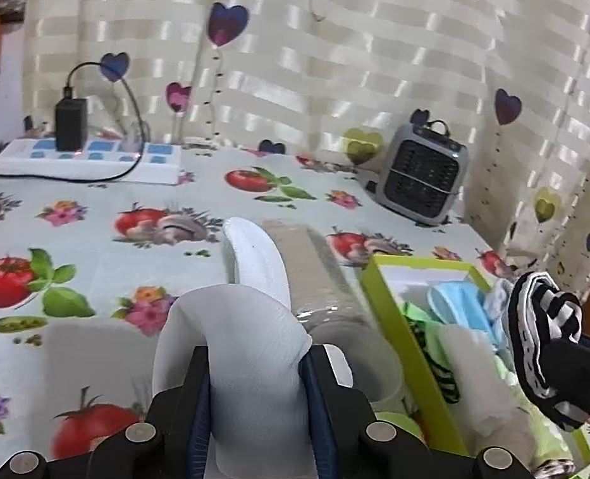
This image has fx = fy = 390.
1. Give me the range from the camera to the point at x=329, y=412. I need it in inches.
~3.3 in
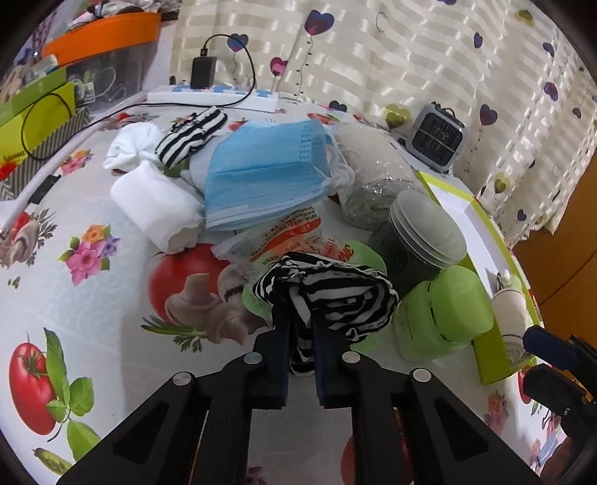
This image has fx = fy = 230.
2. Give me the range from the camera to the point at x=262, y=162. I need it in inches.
~4.6 in
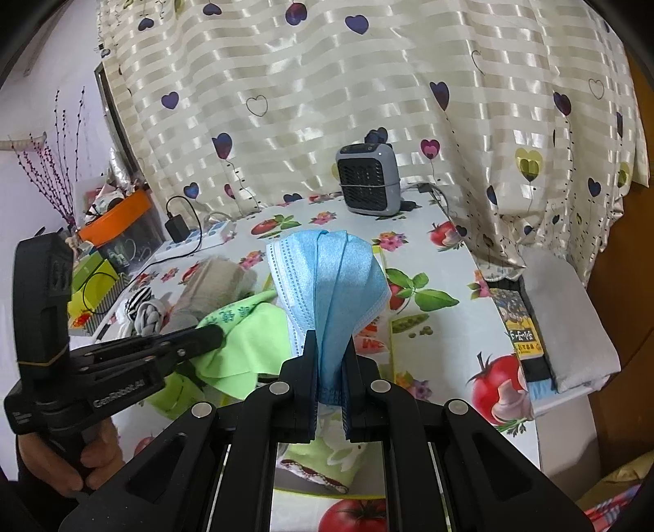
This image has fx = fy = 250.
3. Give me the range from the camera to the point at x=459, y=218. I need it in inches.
~22.3 in
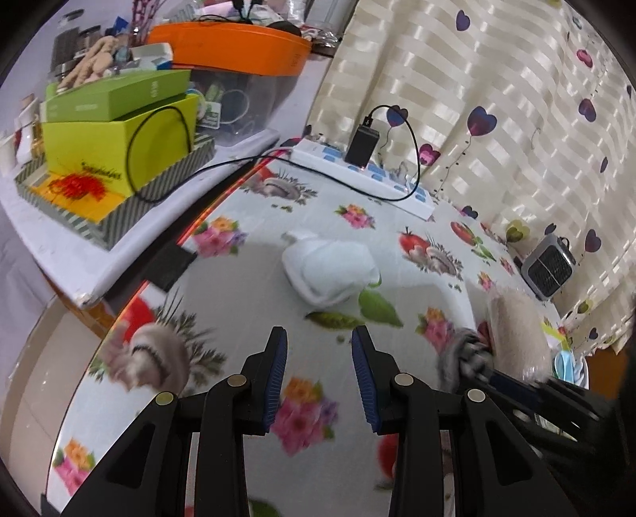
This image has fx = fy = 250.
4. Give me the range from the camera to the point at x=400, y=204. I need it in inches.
~14.9 in
